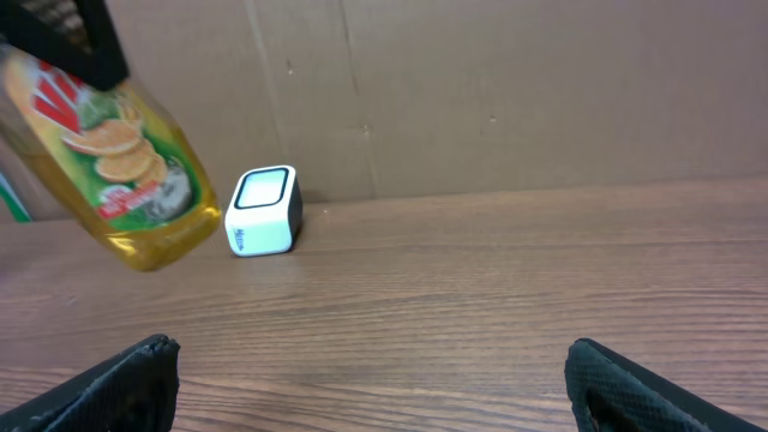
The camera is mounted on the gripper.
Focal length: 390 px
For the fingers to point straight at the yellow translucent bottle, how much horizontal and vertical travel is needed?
12.5 cm to the left and 3.0 cm up should do it.
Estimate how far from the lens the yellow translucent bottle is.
17.0 cm or so.
